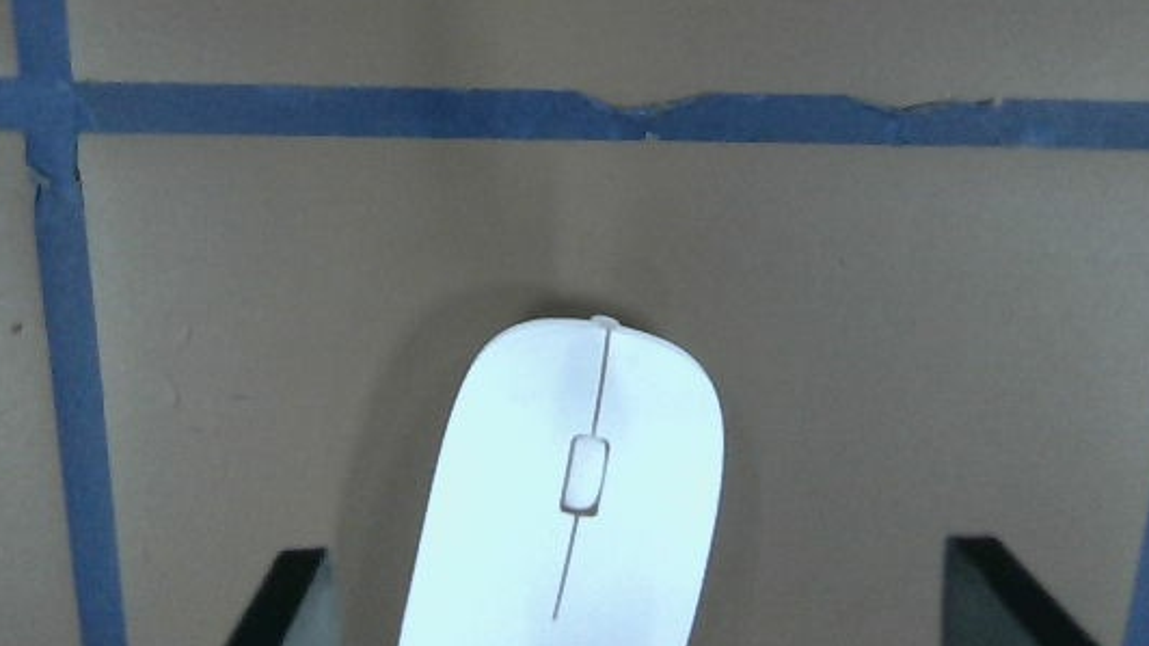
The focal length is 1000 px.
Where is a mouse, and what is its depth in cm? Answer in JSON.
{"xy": [575, 498], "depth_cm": 19.7}
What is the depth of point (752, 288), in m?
0.21
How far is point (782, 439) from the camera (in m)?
0.22
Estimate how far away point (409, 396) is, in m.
0.21
